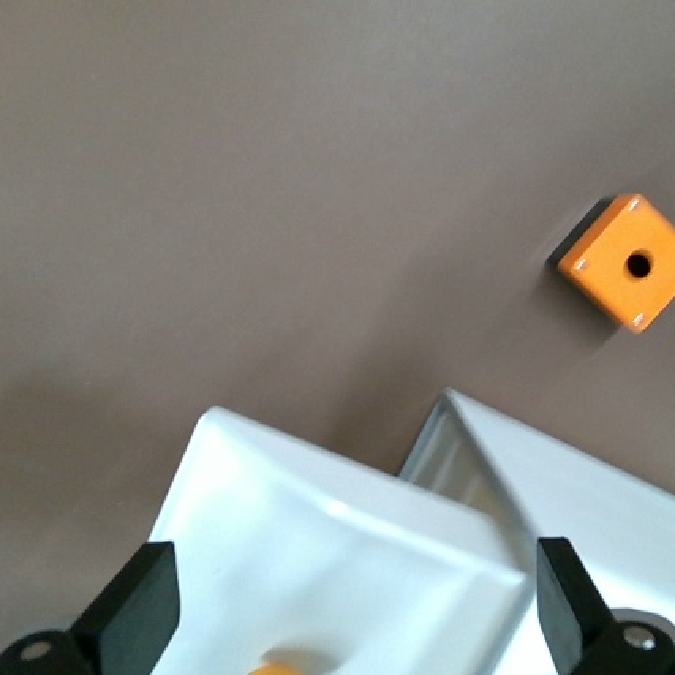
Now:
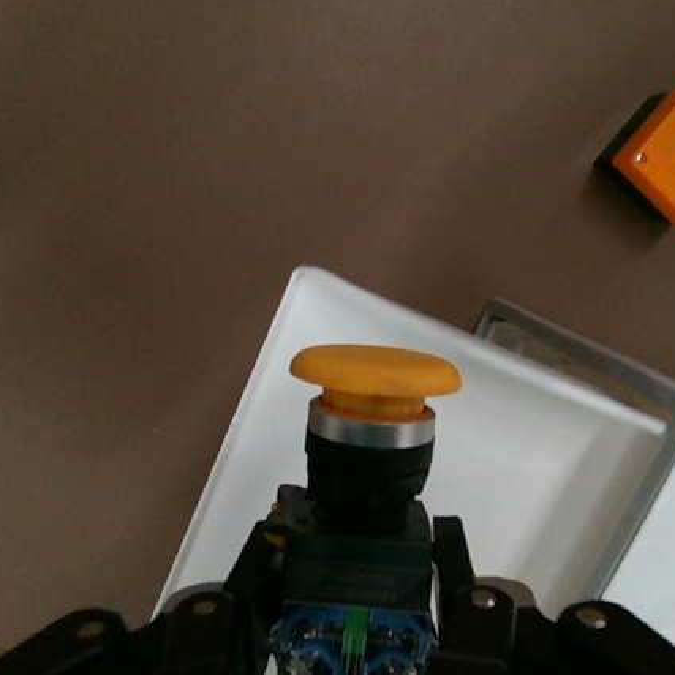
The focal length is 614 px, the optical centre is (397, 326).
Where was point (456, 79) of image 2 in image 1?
[409, 181]
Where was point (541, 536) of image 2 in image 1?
[439, 657]
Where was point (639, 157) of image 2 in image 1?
[582, 262]
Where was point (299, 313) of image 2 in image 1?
[198, 444]
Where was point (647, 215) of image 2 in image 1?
[596, 314]
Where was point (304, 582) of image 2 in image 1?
moved
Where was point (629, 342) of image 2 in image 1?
[583, 433]
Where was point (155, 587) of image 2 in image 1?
hidden
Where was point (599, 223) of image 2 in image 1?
[551, 318]
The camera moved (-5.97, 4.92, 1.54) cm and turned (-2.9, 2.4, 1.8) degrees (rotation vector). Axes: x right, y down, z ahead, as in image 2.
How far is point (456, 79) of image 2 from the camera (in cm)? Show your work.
Same point in image 1: (409, 181)
Lens distortion: small
With the camera's turn undone = (409, 181) rotated by (2.9, -2.4, -1.8) degrees = (378, 148)
Disparity in x = 378 − 456 = -78 px
Pixels from centre = 378 − 397 = -19 px
Depth = (focal length × move right − pixels from centre × move ahead) / disparity = (614 × (-5.97) − (-19) × 1.54) / (-78) = (-3665.58 − (-29.26)) / (-78) = -3636.32 / (-78) = 46.6 cm
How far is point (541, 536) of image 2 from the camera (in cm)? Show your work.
Same point in image 1: (439, 657)
Lens distortion: small
With the camera's turn undone = (439, 657) rotated by (2.9, -2.4, -1.8) degrees = (422, 616)
Disparity in x = 422 − 541 = -119 px
Pixels from centre = 422 − 397 = 25 px
Depth = (focal length × move right − pixels from centre × move ahead) / disparity = (614 × (-5.97) − 25 × 1.54) / (-119) = (-3665.58 − 38.5) / (-119) = -3704.08 / (-119) = 31.1 cm
